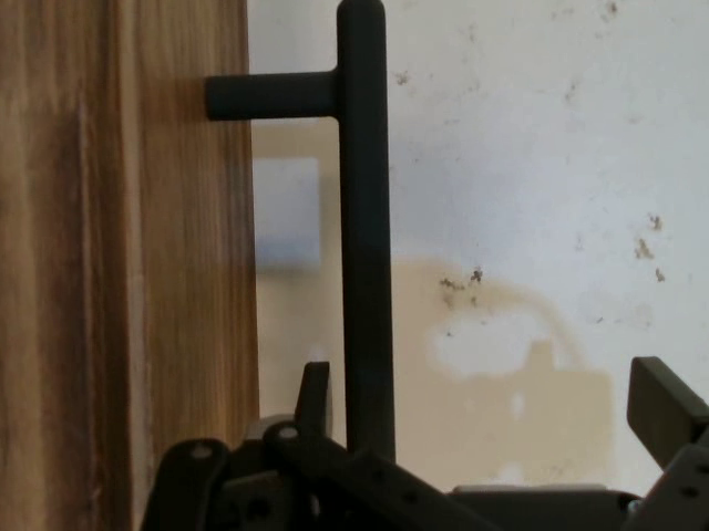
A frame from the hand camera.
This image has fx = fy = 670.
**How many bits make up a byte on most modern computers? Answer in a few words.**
Eight bits

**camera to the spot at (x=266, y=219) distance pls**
27.7 centimeters

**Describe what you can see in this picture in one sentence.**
A black bar handle sticks out from a brown wooden surface on the left, with black gripper fingers at the bottom and a scuffed white surface with shadows behind.

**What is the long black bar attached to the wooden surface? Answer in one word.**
Handle

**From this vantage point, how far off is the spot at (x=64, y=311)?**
14.0 centimeters

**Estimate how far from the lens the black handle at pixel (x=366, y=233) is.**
19.5 centimeters

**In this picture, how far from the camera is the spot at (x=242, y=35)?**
26.2 centimeters

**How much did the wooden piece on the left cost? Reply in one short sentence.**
I can't tell its price from the photo.

